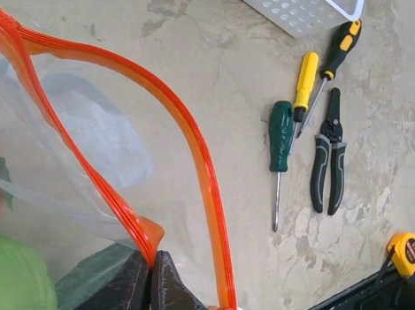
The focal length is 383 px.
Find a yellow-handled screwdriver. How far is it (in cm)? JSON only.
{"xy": [305, 72], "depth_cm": 49.4}
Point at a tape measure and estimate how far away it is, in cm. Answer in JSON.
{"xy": [404, 252], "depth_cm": 57.7}
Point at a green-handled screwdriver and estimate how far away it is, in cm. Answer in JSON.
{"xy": [279, 147], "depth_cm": 46.2}
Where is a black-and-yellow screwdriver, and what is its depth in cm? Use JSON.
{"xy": [336, 54], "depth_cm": 51.5}
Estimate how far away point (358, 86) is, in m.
0.56
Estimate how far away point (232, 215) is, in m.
0.45
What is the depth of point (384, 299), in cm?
56.3
